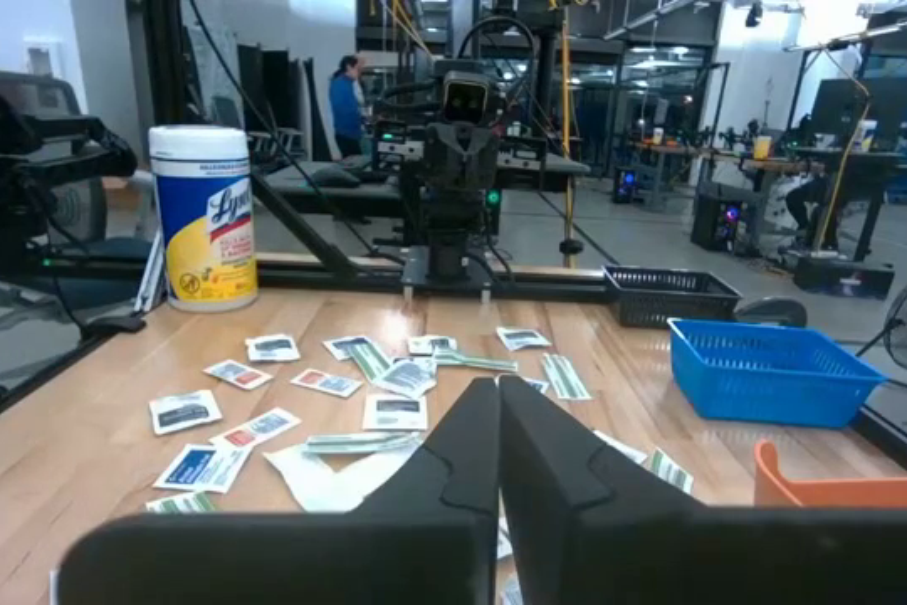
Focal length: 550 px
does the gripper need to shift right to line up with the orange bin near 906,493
yes
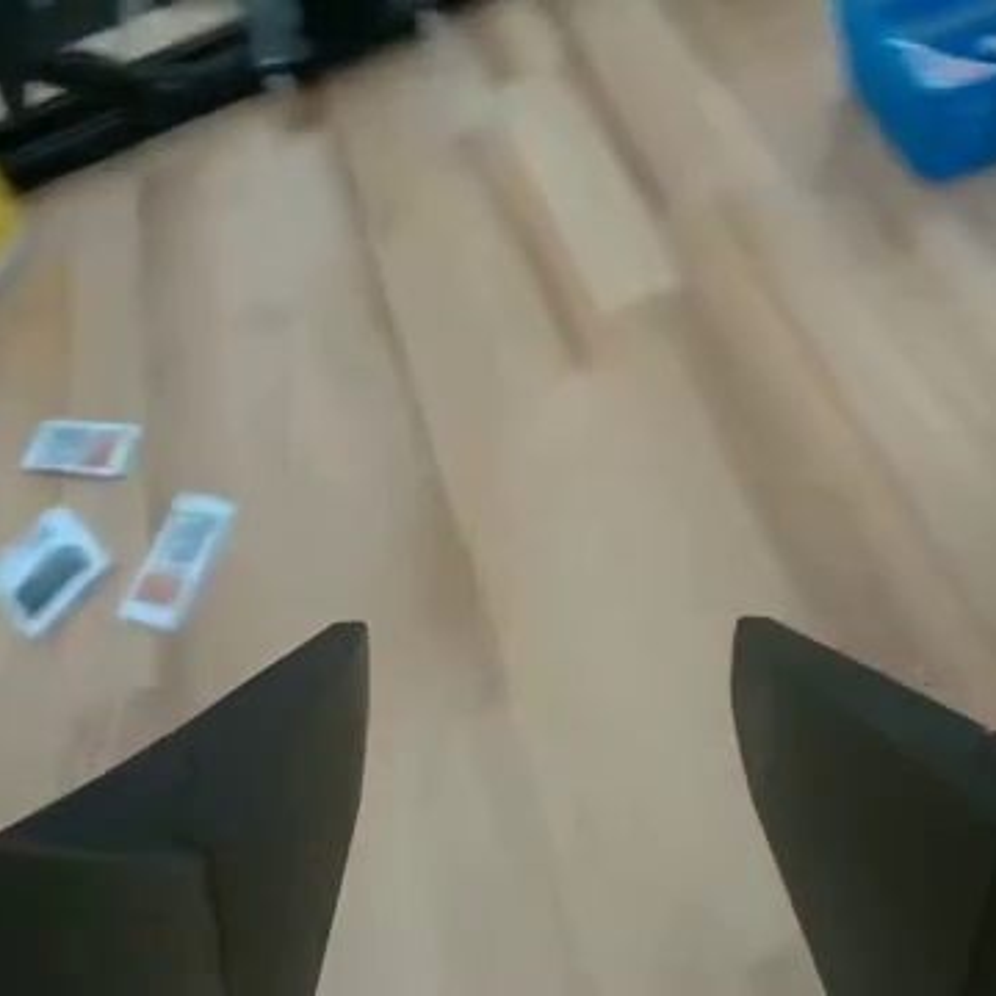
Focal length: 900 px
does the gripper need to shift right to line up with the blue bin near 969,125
yes
